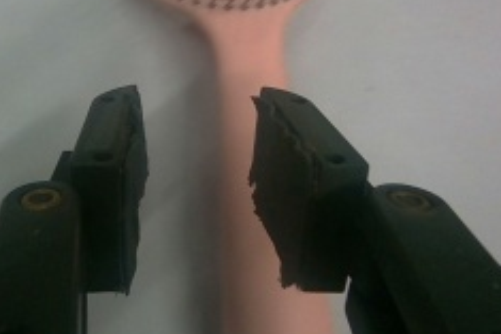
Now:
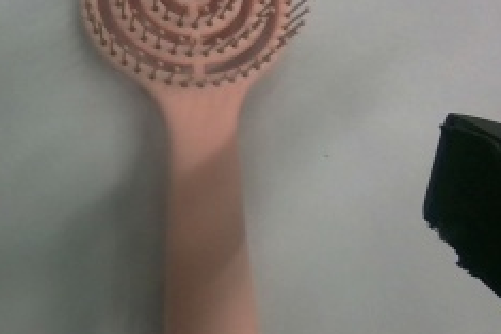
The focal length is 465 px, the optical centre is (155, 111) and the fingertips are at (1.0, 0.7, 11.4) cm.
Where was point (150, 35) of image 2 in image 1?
out of view
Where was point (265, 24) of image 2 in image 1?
out of view
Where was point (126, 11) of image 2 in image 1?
out of view
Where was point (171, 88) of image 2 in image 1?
[215, 11]
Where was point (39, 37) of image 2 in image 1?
out of view
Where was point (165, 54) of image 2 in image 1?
out of view
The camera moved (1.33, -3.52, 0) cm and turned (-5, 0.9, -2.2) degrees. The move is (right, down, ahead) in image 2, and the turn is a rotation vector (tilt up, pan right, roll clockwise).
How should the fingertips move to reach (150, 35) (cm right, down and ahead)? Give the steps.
In image 1: out of view, so can't triangulate
Estimated depth ≈ 14.6 cm
Right of the camera = (x - centre x) × depth / focal length = (150 - 155) × 14.6 / 465 = -0.2 cm
Down from the camera = (y - centre y) × depth / focal length = (35 - 111) × 14.6 / 465 = -2.4 cm
From the fingertips = (right, down, depth) - fingertips = (-0.2, -2.4, 14.6) - (1.0, 0.7, 11.4) = (-1.2, -3.1, 3.2) cm
Between the fingers? no
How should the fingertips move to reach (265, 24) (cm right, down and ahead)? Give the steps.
In image 1: out of view, so can't triangulate
Estimated depth ≈ 15.1 cm
Right of the camera = (x - centre x) × depth / focal length = (265 - 155) × 15.1 / 465 = 3.6 cm
Down from the camera = (y - centre y) × depth / focal length = (24 - 111) × 15.1 / 465 = -2.8 cm
From the fingertips = (right, down, depth) - fingertips = (3.6, -2.8, 15.1) - (1.0, 0.7, 11.4) = (2.6, -3.5, 3.7) cm
Between the fingers? no
